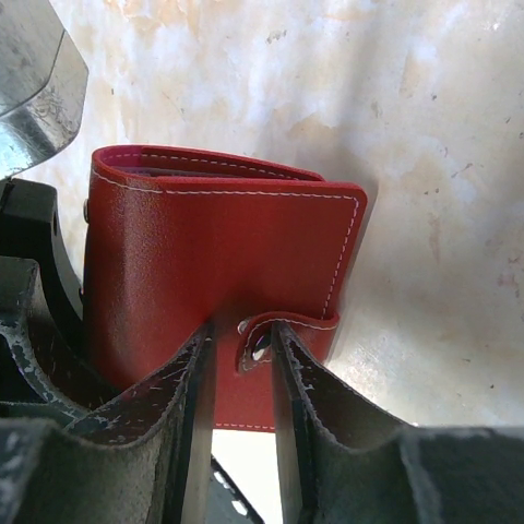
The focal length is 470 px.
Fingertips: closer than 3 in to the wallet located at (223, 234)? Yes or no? yes
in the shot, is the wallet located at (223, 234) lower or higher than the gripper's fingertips higher
